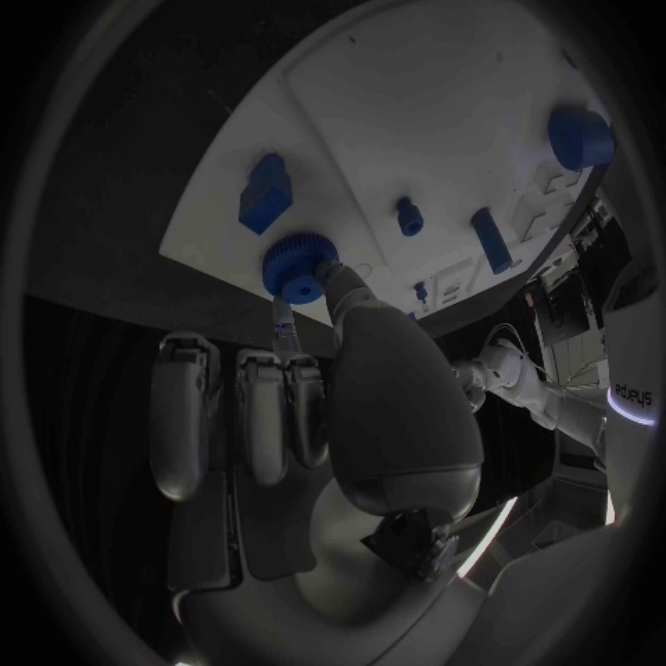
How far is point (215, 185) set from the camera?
0.07 meters

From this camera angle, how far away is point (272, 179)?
60 millimetres

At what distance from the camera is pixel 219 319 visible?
19.8cm

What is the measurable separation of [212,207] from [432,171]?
118 mm

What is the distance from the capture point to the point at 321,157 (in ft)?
0.25

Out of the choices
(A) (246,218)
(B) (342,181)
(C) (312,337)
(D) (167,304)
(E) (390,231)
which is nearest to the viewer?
(A) (246,218)

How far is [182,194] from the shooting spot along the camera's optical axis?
0.07m

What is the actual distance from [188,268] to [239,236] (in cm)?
5.7

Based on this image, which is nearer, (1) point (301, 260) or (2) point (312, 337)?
(1) point (301, 260)

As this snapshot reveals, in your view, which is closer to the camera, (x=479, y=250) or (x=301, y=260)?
(x=301, y=260)

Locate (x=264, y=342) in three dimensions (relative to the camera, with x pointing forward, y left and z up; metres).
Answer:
(0.291, 0.105, -0.013)

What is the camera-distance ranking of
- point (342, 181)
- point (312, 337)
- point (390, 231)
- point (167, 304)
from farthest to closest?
1. point (312, 337)
2. point (167, 304)
3. point (390, 231)
4. point (342, 181)

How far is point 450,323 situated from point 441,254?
47.1cm

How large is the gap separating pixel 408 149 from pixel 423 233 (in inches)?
2.48

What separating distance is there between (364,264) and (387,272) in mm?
34

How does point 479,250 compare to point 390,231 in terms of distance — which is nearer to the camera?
point 390,231

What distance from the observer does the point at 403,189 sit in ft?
0.28

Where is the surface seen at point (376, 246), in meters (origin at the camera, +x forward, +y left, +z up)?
(0.143, -0.038, 0.056)

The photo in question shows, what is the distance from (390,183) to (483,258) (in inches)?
7.53

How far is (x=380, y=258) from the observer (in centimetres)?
15.9

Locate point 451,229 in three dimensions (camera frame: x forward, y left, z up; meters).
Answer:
(0.115, -0.092, 0.062)

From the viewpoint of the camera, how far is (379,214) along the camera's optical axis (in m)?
0.10

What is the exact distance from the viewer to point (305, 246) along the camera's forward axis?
0.378ft
